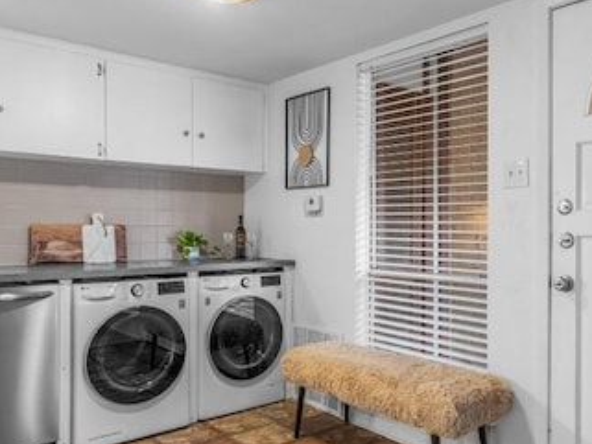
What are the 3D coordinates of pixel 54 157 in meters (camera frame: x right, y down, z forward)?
(-1.33, -0.36, 3.33)

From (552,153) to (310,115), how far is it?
68.7 inches

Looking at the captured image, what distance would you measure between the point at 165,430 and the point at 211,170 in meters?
1.68

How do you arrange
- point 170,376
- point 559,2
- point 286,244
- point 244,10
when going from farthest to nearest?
point 286,244 > point 170,376 > point 244,10 > point 559,2

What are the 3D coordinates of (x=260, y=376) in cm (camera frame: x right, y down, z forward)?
(-21, 99, 361)

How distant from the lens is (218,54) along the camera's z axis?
342 centimetres

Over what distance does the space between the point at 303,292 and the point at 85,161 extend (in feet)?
5.02

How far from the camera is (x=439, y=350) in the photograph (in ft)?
9.13

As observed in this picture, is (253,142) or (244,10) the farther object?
(253,142)

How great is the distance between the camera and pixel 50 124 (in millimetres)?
3231

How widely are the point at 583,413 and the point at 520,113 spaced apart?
1295mm

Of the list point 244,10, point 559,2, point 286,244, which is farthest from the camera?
point 286,244

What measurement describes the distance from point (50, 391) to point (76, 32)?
1836 millimetres

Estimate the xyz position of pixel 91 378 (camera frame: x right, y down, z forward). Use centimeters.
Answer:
(-102, 80, 300)

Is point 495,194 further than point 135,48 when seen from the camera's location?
No

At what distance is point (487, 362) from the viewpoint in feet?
8.24

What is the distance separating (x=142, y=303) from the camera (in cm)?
315

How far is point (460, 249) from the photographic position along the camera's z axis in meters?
2.69

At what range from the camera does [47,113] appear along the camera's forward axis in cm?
322

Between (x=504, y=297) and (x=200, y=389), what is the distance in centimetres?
185

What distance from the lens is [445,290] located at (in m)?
2.76

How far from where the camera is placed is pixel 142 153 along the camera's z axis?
352 centimetres

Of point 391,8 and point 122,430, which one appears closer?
point 391,8
